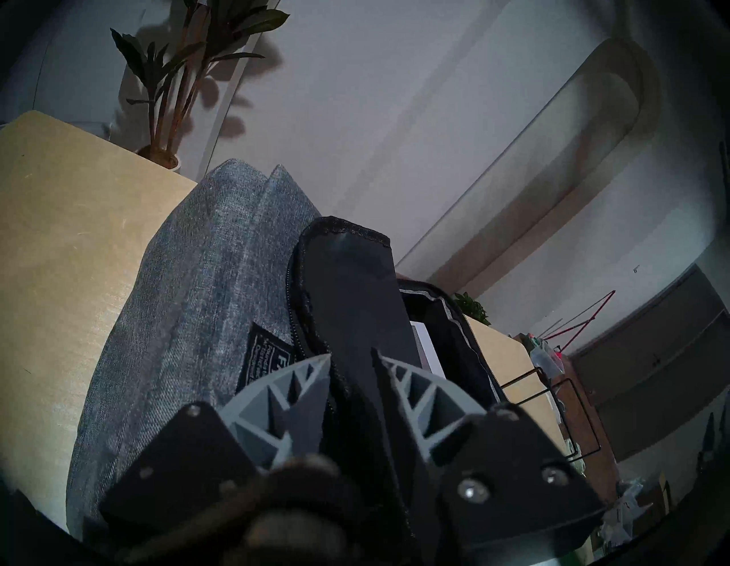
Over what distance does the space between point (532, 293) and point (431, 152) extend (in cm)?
153.8

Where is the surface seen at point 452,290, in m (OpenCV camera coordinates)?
(0.804, 0.076, 2.374)

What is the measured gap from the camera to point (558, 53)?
1017mm

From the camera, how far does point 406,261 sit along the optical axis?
2108 millimetres

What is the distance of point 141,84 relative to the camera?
3.291ft

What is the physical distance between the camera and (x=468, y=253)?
2092mm

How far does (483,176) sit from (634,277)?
2413 millimetres

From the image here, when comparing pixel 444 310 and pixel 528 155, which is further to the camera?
pixel 528 155

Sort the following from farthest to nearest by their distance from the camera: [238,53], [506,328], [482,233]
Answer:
[506,328]
[482,233]
[238,53]

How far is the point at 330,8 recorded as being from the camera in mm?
1030

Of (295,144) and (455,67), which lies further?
(295,144)

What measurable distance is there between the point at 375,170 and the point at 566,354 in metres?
3.728

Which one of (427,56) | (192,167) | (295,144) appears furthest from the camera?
(295,144)

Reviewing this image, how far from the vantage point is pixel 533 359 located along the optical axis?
232.2 centimetres

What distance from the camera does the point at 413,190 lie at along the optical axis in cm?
151.4

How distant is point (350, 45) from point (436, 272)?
1.616 m

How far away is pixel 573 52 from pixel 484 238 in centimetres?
127.3

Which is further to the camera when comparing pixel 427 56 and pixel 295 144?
pixel 295 144

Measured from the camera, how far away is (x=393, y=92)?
131.4 centimetres

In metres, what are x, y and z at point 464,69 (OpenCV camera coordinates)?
(0.463, -0.940, 1.101)

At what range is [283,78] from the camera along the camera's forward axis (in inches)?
48.46

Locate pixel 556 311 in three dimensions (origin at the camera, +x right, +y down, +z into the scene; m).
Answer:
(2.097, 0.326, 2.764)

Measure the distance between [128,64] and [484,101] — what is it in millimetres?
1512
